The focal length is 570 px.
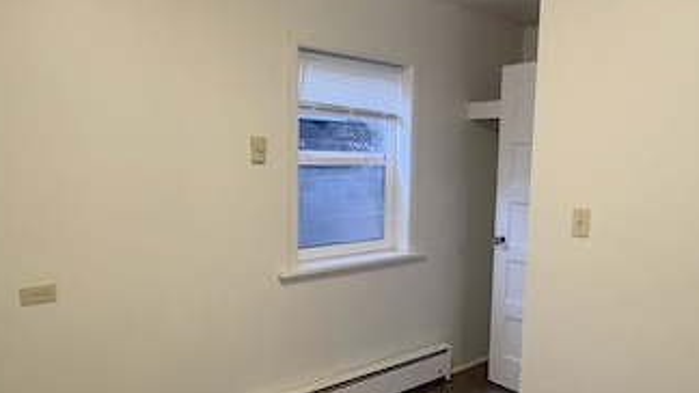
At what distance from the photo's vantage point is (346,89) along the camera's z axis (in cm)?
320

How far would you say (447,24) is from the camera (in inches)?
139

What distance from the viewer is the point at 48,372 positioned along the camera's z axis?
220cm

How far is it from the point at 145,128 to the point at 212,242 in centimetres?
58

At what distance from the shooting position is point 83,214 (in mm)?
2255

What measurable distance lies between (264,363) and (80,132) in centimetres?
137

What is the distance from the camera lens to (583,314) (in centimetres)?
218

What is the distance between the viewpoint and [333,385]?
3.02 metres

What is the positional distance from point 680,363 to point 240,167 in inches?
78.3

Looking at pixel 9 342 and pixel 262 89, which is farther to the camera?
pixel 262 89

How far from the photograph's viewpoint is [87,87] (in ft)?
7.36

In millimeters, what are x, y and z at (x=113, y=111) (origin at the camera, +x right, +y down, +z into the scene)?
(-918, -328, 2310)

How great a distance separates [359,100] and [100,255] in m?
1.63

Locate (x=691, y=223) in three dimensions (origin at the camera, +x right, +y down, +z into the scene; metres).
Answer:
(1.18, 0.09, 1.87)

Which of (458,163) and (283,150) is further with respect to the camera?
(458,163)

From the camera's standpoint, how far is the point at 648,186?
1.98m

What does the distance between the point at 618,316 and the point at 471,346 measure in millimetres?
1941

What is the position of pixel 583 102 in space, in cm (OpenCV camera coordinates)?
(92, -36, 217)

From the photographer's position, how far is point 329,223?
324 cm

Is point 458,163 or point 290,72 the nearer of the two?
point 290,72

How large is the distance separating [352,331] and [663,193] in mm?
1840

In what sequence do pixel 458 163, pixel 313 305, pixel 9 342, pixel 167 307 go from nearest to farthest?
pixel 9 342, pixel 167 307, pixel 313 305, pixel 458 163

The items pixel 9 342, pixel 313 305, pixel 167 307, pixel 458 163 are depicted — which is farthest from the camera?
pixel 458 163
